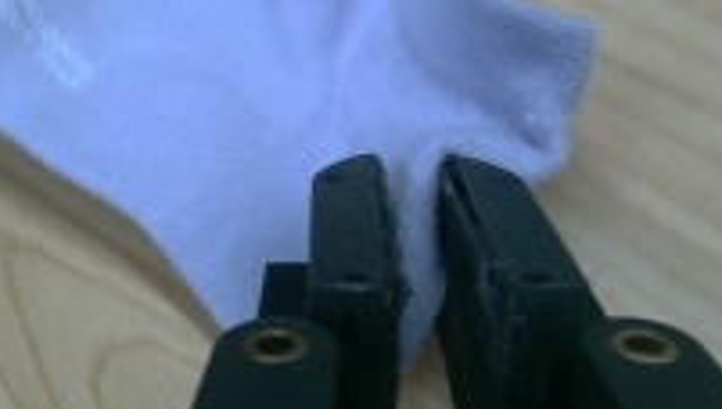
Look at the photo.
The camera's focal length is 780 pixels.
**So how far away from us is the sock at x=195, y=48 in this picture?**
about 0.130 m

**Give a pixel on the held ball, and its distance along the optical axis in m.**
I'd need a view that shows the held ball, and this one doesn't.

